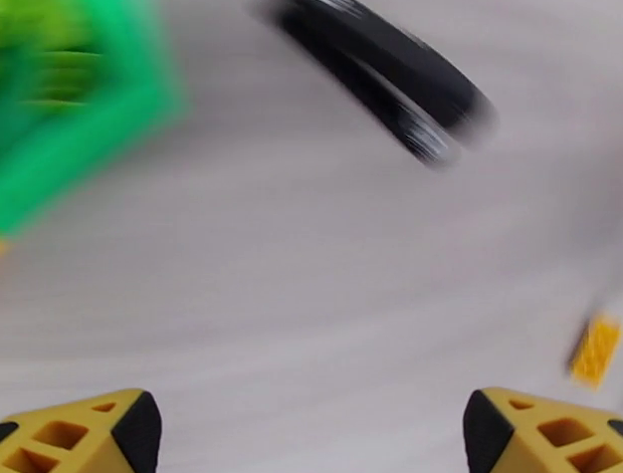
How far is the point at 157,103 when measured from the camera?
7.90 inches

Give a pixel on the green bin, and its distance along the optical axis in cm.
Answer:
[75, 167], 18.6 cm

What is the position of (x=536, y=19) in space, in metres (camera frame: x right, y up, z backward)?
(0.243, 0.227, -0.353)

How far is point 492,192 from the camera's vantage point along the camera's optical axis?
0.30 meters

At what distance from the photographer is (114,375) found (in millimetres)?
206

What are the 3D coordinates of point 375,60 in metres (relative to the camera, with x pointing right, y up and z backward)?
(0.037, 0.098, -0.221)

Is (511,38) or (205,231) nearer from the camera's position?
(205,231)

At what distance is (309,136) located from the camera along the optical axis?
25.6cm

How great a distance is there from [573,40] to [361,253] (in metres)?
0.38

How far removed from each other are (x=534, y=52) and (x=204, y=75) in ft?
1.03

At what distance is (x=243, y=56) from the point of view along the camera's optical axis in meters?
0.25

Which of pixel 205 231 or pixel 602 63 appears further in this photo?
pixel 602 63

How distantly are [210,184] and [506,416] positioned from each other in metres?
0.20

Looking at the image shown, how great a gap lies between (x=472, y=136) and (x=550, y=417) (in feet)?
0.87

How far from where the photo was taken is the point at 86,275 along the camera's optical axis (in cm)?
20.6

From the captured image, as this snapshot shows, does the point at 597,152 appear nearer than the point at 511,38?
No

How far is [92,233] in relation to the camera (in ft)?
0.69

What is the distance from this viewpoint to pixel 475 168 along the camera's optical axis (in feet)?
0.97
